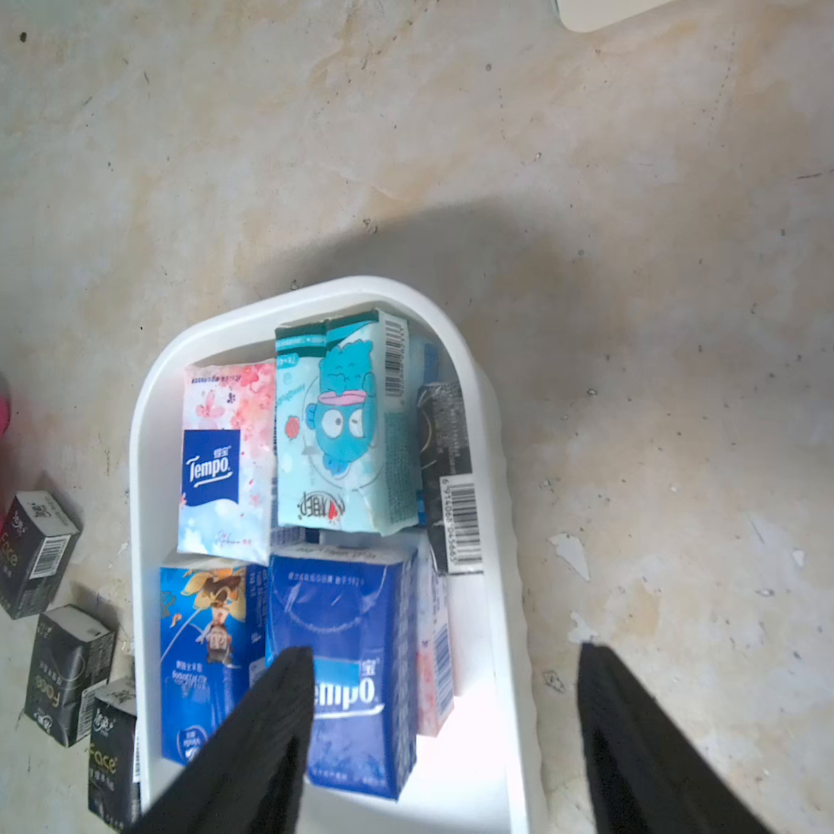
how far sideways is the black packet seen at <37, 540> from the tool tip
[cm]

Left: 24.9 cm.

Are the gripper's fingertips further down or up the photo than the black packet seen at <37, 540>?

Down.

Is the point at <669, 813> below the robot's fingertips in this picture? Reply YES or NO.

YES.

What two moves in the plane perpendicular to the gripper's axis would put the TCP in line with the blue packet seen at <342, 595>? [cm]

Left: 2.9 cm, then down: 3.8 cm.

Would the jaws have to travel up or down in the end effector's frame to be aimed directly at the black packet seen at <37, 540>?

Down.

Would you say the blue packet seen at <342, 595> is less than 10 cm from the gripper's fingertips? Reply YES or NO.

YES.

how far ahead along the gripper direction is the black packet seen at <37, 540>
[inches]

Approximately 6.5 in.

